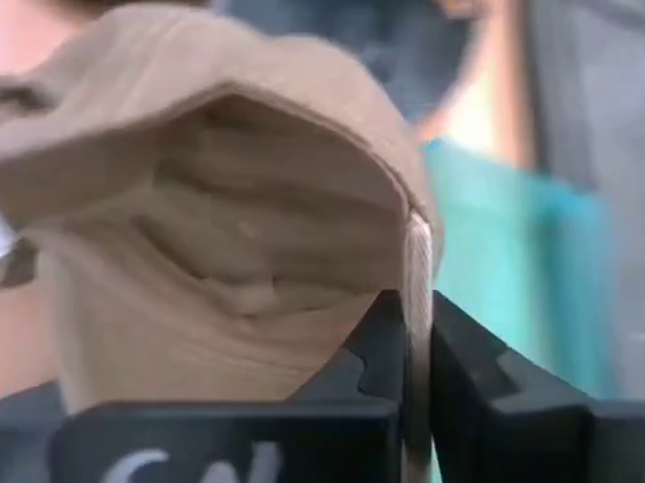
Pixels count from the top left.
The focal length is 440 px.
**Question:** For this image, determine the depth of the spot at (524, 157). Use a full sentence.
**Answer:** Measured from the camera, the spot at (524, 157) is 42.6 cm away.

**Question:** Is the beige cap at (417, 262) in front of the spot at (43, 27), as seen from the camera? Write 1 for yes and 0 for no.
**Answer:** 1

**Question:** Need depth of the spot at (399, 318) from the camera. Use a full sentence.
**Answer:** The distance from the camera to the spot at (399, 318) is 8.5 cm.

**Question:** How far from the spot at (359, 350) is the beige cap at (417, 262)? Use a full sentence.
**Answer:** The direct distance between the beige cap at (417, 262) and the spot at (359, 350) works out to 2.1 cm.

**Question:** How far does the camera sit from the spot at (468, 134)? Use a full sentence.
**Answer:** The depth of the spot at (468, 134) is 40.5 cm.

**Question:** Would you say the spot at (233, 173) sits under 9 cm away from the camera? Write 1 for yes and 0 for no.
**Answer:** 0

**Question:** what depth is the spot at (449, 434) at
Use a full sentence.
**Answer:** The z-distance from the camera to the spot at (449, 434) is 7.2 cm.

